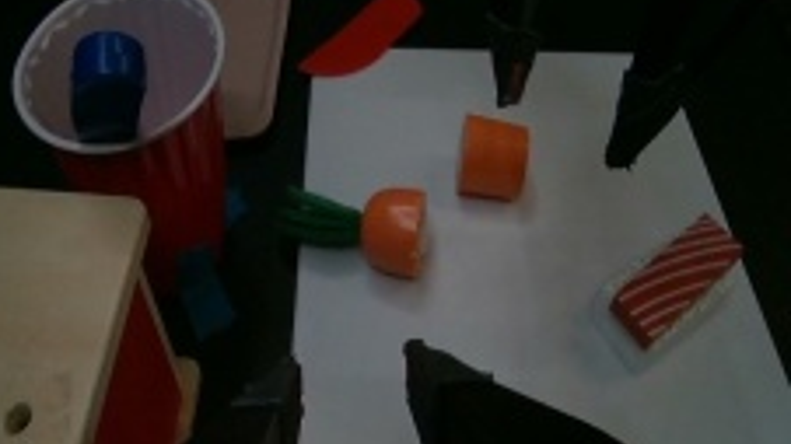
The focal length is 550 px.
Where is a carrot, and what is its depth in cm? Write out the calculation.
Position in the image: (495, 152)
Endpoints: (464, 155), (526, 161)
Size in pixels = √((526 − 464)² + (161 − 155)²) = 62 px
Physical size ≈ 3.8 cm
Distance from the camera = focal length × physical size / size in pixels = 550 × 3.8 / 62 = 33.7 cm
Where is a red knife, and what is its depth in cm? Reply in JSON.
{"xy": [397, 8], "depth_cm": 44.5}
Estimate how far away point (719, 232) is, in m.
0.302
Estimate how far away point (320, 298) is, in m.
0.322
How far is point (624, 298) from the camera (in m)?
0.288
